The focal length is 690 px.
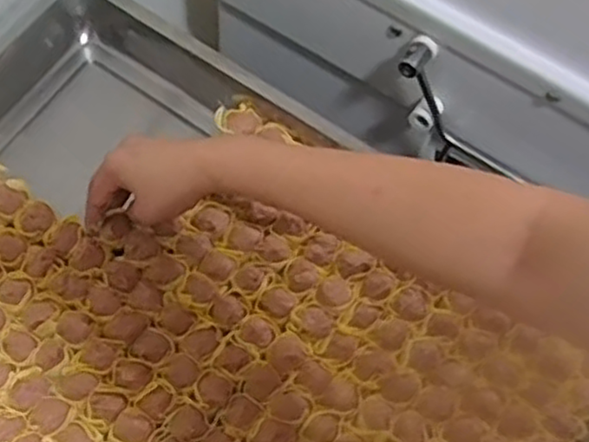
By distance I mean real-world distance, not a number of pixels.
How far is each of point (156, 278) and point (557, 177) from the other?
383mm

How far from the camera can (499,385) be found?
52.3cm

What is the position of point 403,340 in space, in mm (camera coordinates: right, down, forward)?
(82, 93, 532)

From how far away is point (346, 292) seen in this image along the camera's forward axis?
0.547 m

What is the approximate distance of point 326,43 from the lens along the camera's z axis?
2.333 ft

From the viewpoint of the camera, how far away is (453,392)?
51.8 centimetres

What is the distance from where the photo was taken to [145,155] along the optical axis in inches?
19.37

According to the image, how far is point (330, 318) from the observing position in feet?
1.758

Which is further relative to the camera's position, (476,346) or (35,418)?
(476,346)

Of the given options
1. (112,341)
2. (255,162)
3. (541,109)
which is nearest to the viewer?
(255,162)

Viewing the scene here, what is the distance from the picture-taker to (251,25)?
76.6 centimetres

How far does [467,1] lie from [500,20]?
3.1 centimetres

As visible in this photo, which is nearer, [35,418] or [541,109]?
[35,418]

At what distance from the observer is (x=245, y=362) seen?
20.25 inches

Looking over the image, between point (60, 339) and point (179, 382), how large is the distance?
0.325 feet

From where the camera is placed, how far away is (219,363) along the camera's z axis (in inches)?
20.19

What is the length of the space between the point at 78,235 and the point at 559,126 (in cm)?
40.8

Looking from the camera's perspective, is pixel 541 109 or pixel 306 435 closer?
pixel 306 435

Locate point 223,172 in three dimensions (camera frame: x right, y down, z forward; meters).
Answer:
(-0.050, -0.031, 0.474)

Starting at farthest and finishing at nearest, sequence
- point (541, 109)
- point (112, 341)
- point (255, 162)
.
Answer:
point (541, 109)
point (112, 341)
point (255, 162)

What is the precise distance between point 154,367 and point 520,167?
0.398 metres

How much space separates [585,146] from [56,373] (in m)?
0.471

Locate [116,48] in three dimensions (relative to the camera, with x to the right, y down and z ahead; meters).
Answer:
(-0.167, -0.157, 0.654)
